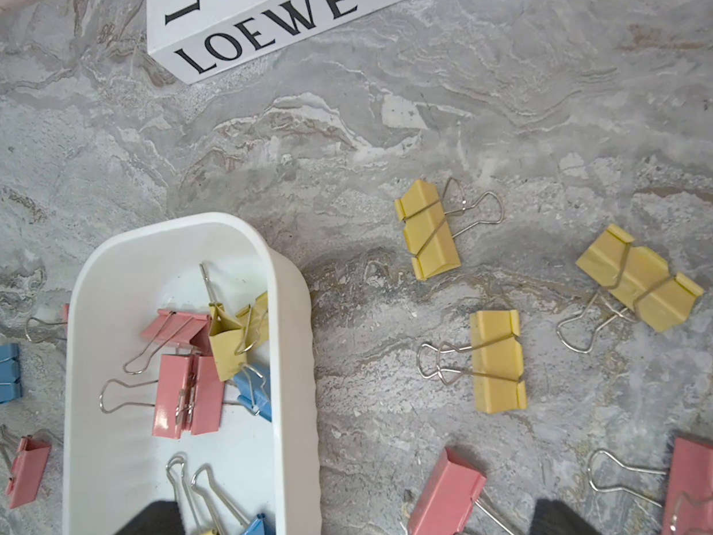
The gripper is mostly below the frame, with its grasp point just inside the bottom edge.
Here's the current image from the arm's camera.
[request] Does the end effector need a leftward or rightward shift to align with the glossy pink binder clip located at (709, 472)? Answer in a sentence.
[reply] From the hand's current position, the glossy pink binder clip located at (709, 472) is to the right.
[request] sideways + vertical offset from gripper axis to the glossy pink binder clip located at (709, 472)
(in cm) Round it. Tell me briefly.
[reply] Shift 15 centimetres to the right and 5 centimetres down.
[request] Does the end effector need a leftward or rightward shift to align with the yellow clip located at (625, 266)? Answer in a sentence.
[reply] From the hand's current position, the yellow clip located at (625, 266) is to the right.
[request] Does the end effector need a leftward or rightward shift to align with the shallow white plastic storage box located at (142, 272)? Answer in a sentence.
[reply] From the hand's current position, the shallow white plastic storage box located at (142, 272) is to the left.
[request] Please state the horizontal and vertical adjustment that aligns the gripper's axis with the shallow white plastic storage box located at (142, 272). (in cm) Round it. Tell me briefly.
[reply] Move 16 centimetres to the left and 2 centimetres down.
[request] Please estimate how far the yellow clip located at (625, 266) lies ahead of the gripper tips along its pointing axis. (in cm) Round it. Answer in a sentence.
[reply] Looking down the gripper's axis, the fingertips are behind the yellow clip located at (625, 266) by 11 centimetres.
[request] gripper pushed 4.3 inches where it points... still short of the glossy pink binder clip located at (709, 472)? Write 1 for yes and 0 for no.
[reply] 0
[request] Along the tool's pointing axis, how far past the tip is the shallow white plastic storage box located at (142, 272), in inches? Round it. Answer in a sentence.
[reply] Projected onto the approach axis, the distance from the fingertips to the shallow white plastic storage box located at (142, 272) comes to 8 inches.
